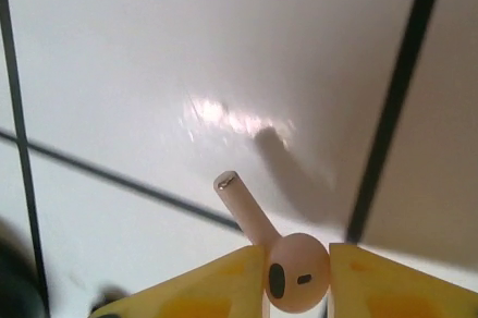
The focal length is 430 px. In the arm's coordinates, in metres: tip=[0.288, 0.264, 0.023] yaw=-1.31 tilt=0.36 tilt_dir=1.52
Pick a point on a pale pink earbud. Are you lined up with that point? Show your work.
Pale pink earbud: pixel (298, 271)
Going straight down, the gripper lands at: (296, 268)
Error right in the image ≈ 0.002 m
Error up in the image ≈ 0.003 m
Image right, in the arm's axes = (cos(yaw), sin(yaw)) = (cos(-1.31), sin(-1.31)) = (0.258, -0.966)
Image up, in the arm's axes = (-sin(yaw), cos(yaw)) = (0.966, 0.258)
Move = error right × image right + error up × image up = 0.002 × (0.258, -0.966) + 0.003 × (0.966, 0.258) = (0.003, -0.001) m
Target = tip + move = (0.288, 0.264) + (0.003, -0.001) = (0.291, 0.263) m
Length of the move = √(0.003² + (-0.001)²) = 0.003 m
Lined up (within 0.02 m)? 0.003 < 0.02, so yes
